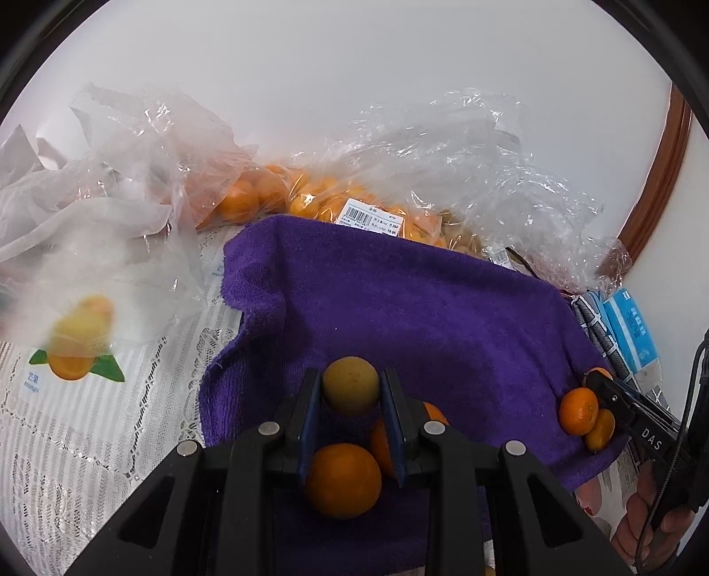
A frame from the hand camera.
the spot at pixel 415,271 or the spot at pixel 293,134 nearer to camera -> the spot at pixel 415,271
Is the spot at pixel 510,204 out past 30 inches from the camera? -> no
How far back from the lens is the spot at pixel 407,182? -> 10.9 inches
From the camera's viewpoint, is the spot at pixel 508,299 closer in than the spot at pixel 286,507? -> no
depth of the spot at pixel 535,323 -> 9.8 inches
The spot at pixel 293,134 to the spot at pixel 510,204, how far? -> 11.5 inches
